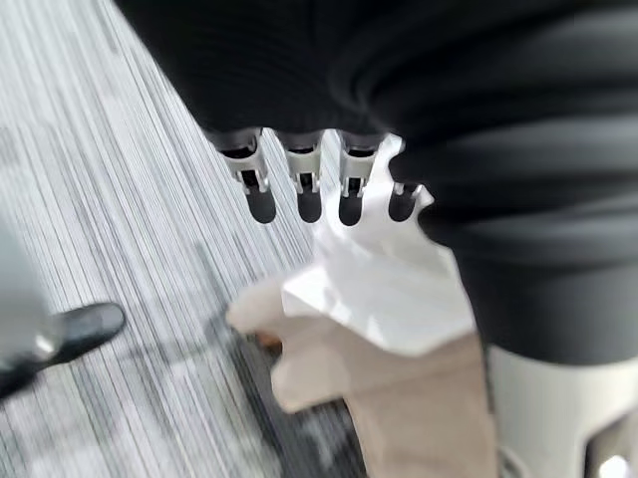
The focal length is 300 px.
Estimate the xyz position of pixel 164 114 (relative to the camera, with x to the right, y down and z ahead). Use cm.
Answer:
(-33.7, -27.9, 62.8)

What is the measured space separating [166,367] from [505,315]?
22.95 inches

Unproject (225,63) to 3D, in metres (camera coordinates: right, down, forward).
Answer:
(-0.023, -0.043, 0.070)

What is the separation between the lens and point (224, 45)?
65 mm

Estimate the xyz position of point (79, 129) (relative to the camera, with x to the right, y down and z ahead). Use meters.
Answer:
(-0.464, -0.221, 0.564)

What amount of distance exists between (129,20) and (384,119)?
60 mm

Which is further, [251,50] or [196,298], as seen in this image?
[196,298]

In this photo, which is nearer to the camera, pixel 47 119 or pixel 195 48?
pixel 195 48

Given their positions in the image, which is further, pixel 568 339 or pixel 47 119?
pixel 47 119

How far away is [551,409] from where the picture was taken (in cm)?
6.5

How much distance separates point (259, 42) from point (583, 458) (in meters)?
0.114

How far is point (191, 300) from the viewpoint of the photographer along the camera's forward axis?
561 millimetres

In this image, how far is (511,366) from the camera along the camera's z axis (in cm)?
7.0

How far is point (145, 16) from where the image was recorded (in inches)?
2.46

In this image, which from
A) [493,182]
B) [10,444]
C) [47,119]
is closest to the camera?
[493,182]

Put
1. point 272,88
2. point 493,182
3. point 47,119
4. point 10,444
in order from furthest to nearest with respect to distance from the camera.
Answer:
1. point 47,119
2. point 10,444
3. point 272,88
4. point 493,182

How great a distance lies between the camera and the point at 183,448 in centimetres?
49.7

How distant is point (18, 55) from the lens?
0.558 metres

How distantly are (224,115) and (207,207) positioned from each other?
1.868 ft

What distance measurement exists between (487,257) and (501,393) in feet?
0.127

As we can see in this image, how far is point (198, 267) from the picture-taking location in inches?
22.88

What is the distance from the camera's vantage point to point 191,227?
23.43 inches

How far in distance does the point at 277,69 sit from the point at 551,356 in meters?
0.085
